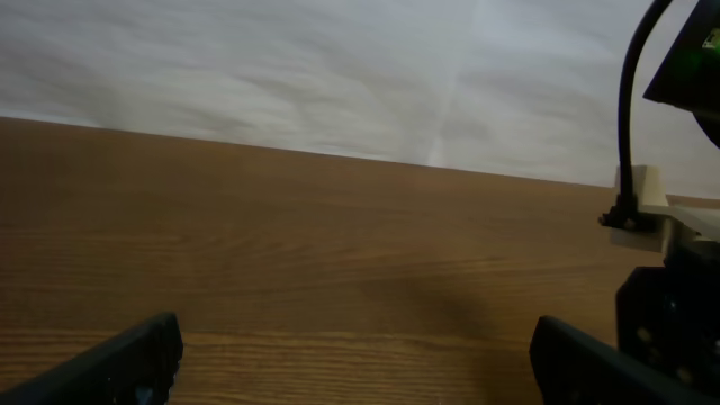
Input: how far is the point at (655,195) from the point at (126,129) in real life
Answer in centimetres. Answer in JSON.
Output: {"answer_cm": 66.3}
Input: Depth to the point at (37,352), please. Answer in centimetres. Answer in JSON.
Output: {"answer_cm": 25.4}
Input: Tell me the distance between the camera and the point at (495,300). Answer in centimetres. Answer in JSON.
Output: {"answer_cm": 38.7}
Input: Report the depth value at the point at (126,129). Answer in centimetres. Answer in JSON.
Output: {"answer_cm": 57.9}
